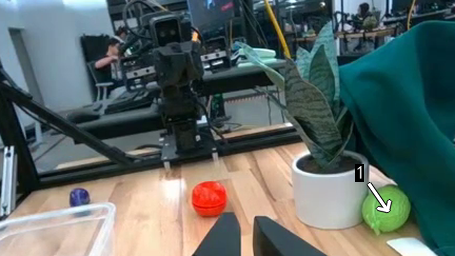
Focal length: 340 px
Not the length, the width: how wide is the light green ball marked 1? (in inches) 2.3
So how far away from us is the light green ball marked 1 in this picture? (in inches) 15.5
